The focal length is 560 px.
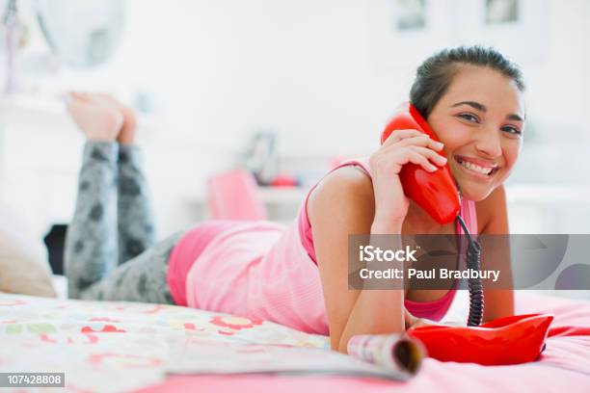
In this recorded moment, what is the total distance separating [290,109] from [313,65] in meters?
0.33

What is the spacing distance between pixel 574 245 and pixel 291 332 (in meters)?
0.66

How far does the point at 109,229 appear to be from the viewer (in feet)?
5.40

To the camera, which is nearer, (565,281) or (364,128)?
(565,281)

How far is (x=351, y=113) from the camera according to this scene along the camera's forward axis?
12.0ft

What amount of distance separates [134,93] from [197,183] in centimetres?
71

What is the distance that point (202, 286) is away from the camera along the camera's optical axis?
1.37m

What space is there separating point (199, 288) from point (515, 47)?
2.70 meters

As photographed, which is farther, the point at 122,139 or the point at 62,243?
the point at 62,243

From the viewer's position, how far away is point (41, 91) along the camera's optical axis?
86.3 inches

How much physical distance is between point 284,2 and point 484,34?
1.37 meters

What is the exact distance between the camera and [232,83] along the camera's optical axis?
3.67 metres

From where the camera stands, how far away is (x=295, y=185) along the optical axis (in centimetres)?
352

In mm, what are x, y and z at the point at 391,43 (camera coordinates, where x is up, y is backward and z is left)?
(984, -3580, -624)

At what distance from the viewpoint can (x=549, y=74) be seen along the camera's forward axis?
324 cm

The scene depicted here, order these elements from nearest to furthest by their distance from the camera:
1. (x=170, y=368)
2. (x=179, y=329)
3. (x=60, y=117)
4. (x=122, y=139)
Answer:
(x=170, y=368)
(x=179, y=329)
(x=122, y=139)
(x=60, y=117)

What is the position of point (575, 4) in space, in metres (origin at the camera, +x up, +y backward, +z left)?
(1.10, -3.19, -1.60)

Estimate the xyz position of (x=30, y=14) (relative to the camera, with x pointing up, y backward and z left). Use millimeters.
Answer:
(705, -2158, 1027)

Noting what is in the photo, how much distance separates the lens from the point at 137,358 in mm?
722

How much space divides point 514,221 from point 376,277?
2534 millimetres

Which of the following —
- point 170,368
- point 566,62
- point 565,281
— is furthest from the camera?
point 566,62

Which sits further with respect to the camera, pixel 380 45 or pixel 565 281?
pixel 380 45

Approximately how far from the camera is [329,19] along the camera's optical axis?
3754mm
